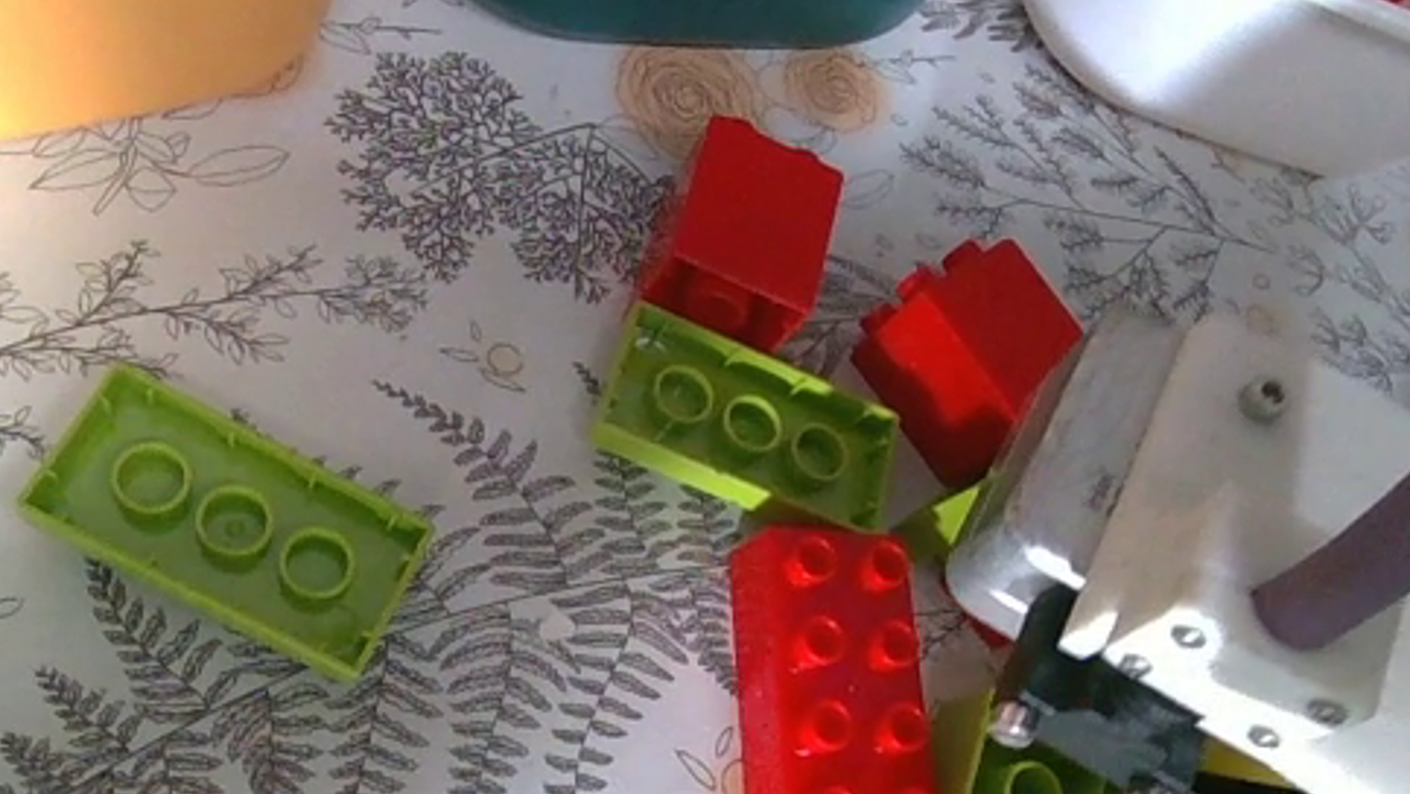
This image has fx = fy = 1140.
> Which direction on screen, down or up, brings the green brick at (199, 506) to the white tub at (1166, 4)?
up
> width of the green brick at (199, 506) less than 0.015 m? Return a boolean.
false
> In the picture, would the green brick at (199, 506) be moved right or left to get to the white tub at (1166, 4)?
right
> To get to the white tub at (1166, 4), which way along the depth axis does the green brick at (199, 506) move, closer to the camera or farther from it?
farther
